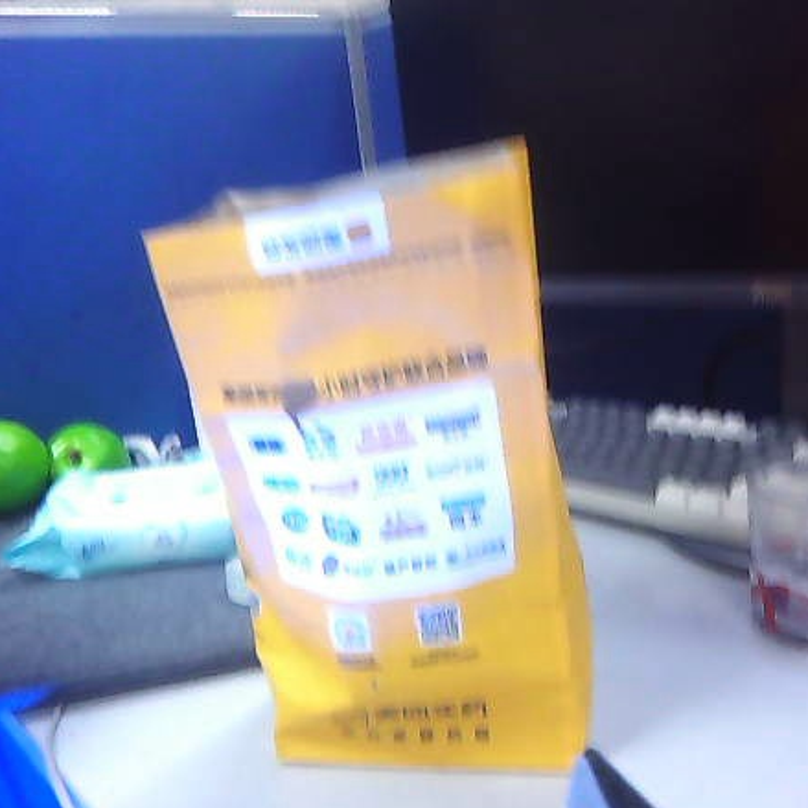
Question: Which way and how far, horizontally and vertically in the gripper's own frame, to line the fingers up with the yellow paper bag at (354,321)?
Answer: right: 1.3cm, then down: 4.8cm

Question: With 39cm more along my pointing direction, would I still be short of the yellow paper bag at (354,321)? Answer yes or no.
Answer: no

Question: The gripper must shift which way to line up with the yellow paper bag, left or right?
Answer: right

